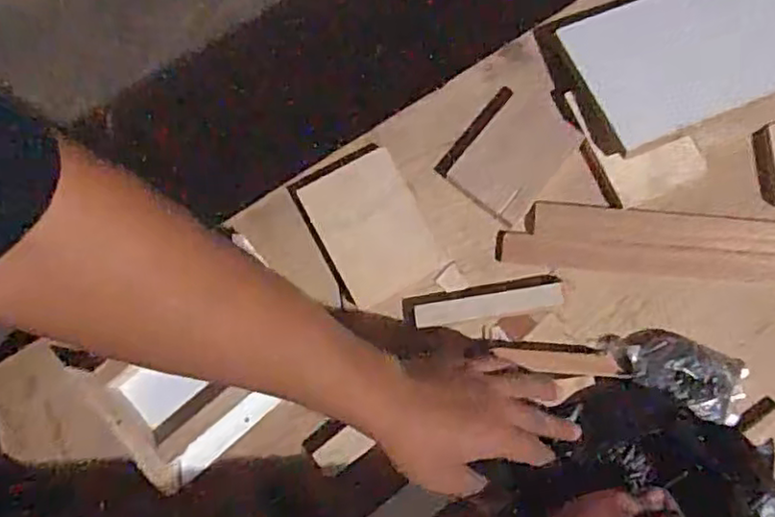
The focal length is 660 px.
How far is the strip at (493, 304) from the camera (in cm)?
59.9
